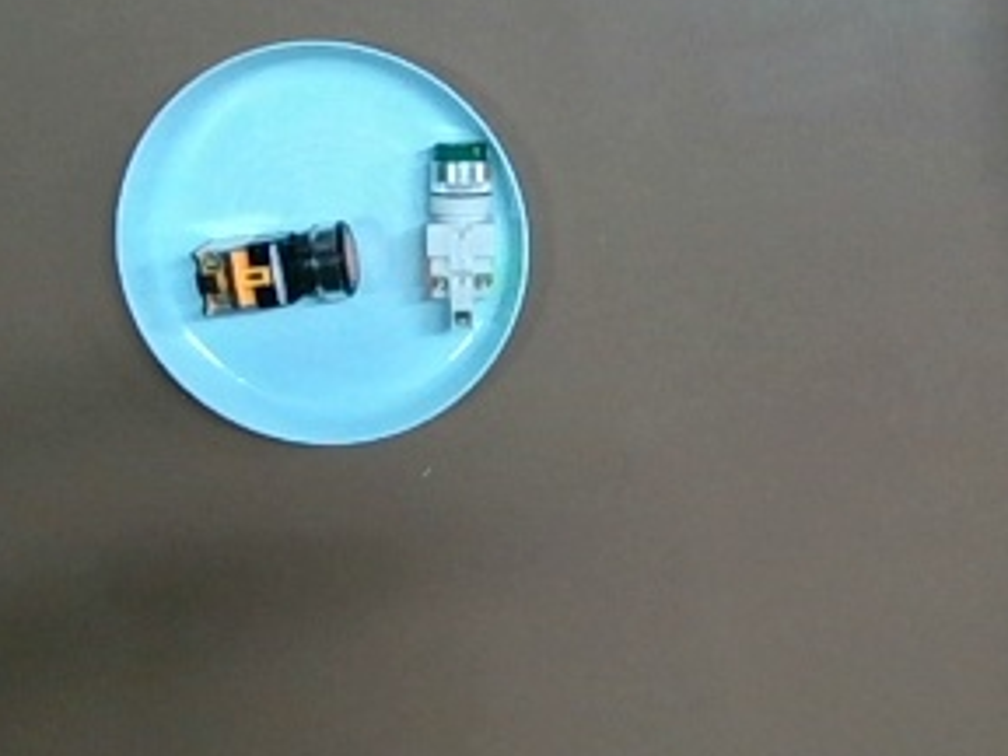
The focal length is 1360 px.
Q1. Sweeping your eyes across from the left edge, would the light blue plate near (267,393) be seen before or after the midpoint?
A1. before

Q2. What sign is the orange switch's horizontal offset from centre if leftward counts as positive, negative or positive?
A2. positive

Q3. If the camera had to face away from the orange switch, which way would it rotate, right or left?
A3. right

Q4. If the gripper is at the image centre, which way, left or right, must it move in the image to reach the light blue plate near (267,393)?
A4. left

